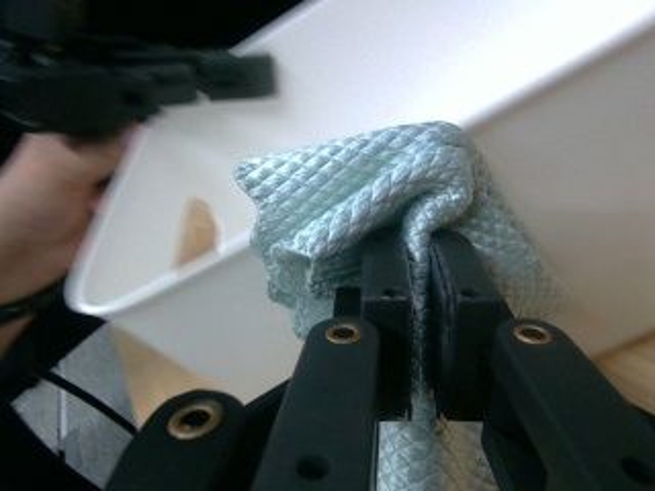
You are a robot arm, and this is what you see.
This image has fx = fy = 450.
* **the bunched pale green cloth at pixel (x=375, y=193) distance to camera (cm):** 9.2
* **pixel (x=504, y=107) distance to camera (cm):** 10.8
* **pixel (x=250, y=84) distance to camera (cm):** 25.1
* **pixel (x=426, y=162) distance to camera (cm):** 9.0
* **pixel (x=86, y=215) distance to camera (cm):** 27.3
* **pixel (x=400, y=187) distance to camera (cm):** 9.1
